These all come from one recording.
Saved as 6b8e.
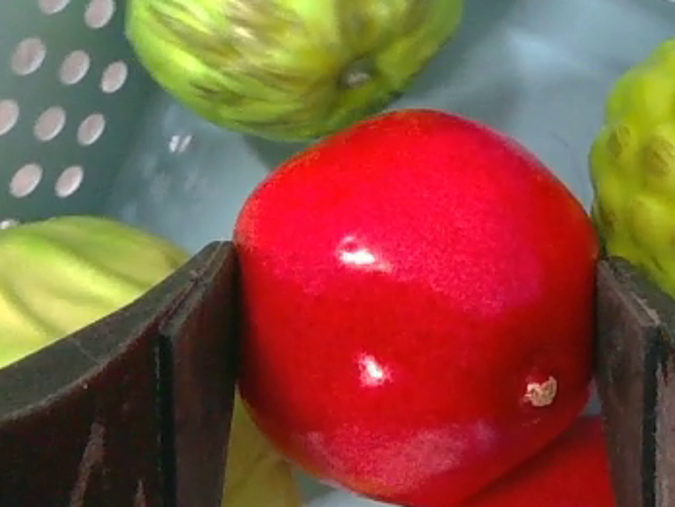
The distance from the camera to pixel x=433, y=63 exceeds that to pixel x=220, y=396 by 7.5 centimeters.
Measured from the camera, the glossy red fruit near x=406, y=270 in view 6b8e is 11.6 centimeters away.
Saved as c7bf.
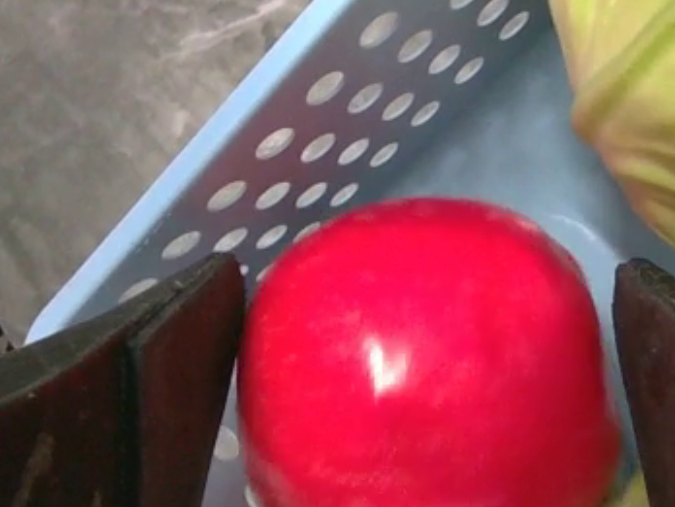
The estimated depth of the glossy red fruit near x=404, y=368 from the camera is 11.9 centimeters.
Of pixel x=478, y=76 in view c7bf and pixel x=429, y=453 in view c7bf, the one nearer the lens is pixel x=429, y=453 in view c7bf.
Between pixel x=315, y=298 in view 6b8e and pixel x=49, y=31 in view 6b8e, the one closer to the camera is pixel x=315, y=298 in view 6b8e.
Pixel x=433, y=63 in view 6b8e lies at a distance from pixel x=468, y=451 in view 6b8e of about 11.7 centimeters.
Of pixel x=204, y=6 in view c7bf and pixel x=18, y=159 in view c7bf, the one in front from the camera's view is pixel x=204, y=6 in view c7bf.
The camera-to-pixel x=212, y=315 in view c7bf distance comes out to 14.0 centimeters.
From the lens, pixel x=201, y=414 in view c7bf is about 13.7 centimeters away.
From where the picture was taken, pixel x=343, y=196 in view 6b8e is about 12.2 centimeters away.
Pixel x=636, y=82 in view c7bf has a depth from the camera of 10.9 centimeters.
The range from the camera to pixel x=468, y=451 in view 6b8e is 12.1 centimeters.
